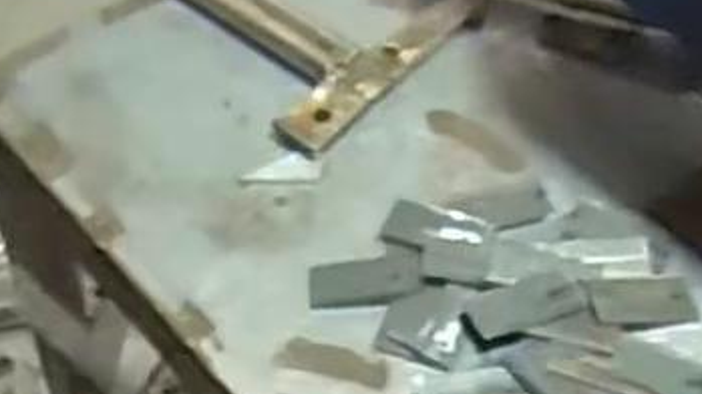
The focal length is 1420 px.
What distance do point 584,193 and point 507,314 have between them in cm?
8.3

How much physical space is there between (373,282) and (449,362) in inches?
2.35

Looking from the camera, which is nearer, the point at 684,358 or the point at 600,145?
the point at 684,358

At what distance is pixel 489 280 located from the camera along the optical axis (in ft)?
2.076

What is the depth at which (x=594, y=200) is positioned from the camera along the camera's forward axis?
661 mm

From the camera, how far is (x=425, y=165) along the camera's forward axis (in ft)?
2.257

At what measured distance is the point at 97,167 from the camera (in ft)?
2.270

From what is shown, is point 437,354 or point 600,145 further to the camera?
point 600,145

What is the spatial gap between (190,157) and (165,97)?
45mm

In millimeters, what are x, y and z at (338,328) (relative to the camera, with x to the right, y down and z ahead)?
(-5, 58, 630)

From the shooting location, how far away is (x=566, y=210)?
0.662 metres

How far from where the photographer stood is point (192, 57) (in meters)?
0.747

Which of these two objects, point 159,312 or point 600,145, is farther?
point 600,145

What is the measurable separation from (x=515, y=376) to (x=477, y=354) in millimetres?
20

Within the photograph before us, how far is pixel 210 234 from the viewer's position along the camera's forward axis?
0.669 m

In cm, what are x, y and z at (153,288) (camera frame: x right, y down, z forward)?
(-9.0, 4.2, 64.7)

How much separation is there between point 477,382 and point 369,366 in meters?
0.047

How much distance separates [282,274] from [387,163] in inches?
3.17

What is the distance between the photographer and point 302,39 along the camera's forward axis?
2.451 ft

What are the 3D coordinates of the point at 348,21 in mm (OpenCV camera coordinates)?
(-1, -94, 757)

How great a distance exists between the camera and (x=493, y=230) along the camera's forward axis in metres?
0.655
